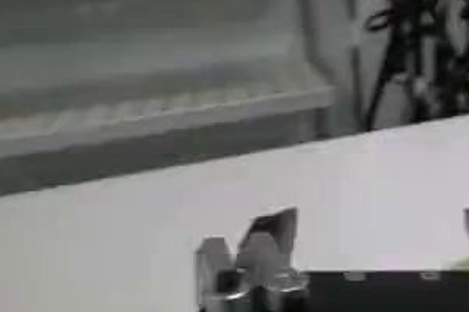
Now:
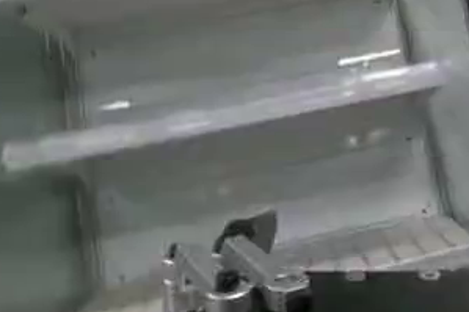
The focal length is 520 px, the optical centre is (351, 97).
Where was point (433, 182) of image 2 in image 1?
[299, 26]
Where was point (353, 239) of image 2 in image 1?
[218, 76]
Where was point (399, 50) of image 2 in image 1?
out of view
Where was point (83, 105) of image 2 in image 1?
out of view
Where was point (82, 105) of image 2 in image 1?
out of view
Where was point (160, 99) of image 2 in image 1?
out of view
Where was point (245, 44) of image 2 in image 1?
out of view
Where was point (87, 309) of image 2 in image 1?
out of view
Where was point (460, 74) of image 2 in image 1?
out of view
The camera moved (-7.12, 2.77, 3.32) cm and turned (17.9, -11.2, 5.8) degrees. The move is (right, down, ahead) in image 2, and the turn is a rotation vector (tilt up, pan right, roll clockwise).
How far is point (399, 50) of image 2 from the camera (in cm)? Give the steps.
Same point in image 1: out of view, so can't triangulate
Estimated depth ≈ 142.8 cm
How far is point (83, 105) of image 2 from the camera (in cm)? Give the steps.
Same point in image 1: out of view, so can't triangulate
Estimated depth ≈ 134.4 cm
